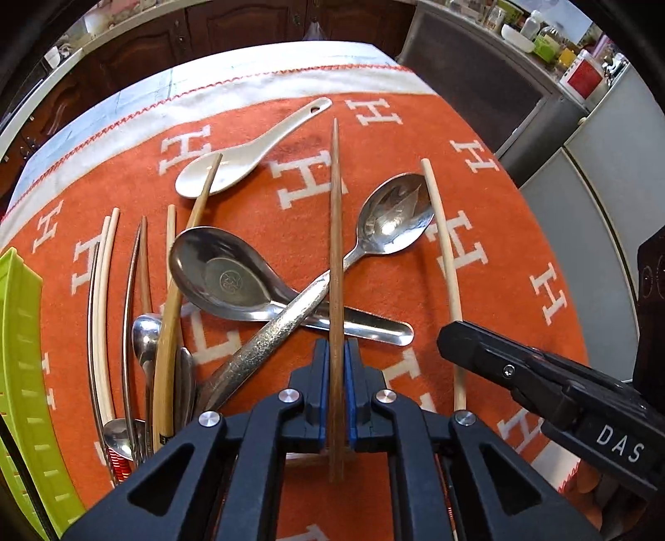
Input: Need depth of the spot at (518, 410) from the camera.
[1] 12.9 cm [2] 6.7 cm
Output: 1
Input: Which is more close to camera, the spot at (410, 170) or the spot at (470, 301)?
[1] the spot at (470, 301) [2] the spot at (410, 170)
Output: 1
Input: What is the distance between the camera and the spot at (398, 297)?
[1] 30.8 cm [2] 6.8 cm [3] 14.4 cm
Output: 3
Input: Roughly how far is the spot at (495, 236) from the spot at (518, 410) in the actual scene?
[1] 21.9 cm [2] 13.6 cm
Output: 2
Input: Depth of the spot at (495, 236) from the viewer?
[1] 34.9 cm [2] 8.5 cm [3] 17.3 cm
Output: 3
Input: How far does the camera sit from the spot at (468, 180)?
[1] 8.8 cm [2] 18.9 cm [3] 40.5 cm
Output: 2
